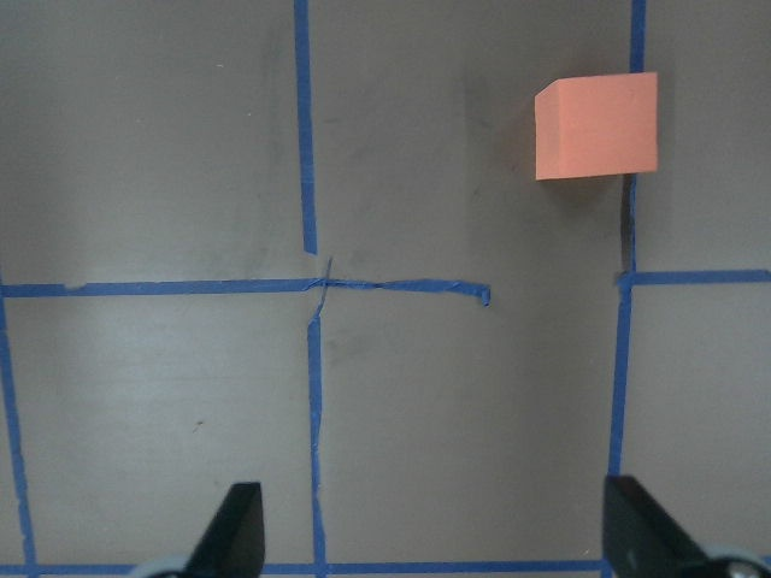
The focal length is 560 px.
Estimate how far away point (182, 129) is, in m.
0.407
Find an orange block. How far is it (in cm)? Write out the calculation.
Position in the image: (595, 121)
Edges: (536, 130), (655, 121)
Apparent size = √((655 − 536)² + (130 − 121)²) = 119 px
Actual size ≈ 7.7 cm
Distance from the camera = focal length × actual size / apparent size = 560 × 7.7 / 119 = 36.2 cm
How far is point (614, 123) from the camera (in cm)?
34.6
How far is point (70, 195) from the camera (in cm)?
41.6
